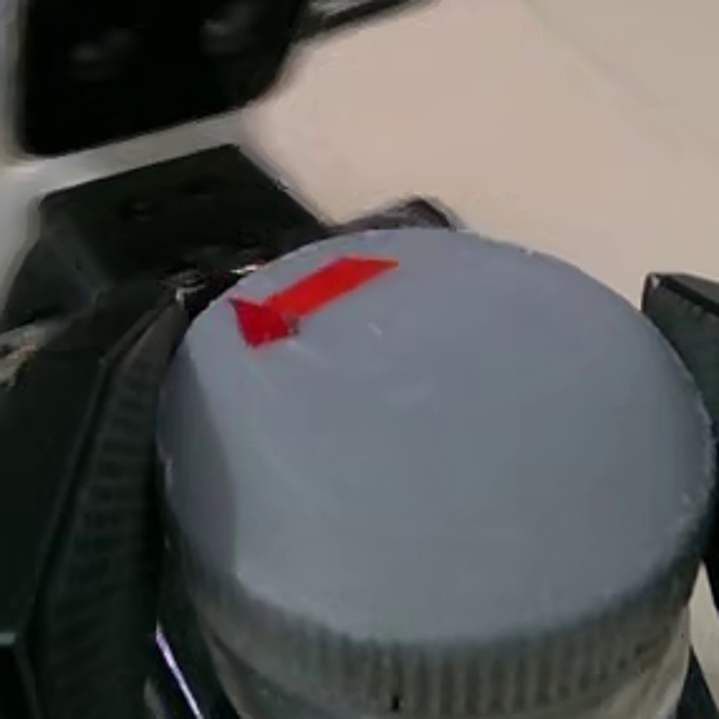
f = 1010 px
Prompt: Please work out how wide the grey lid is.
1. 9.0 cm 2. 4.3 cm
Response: 2

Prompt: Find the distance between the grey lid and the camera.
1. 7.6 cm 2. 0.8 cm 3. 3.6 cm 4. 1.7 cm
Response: 1

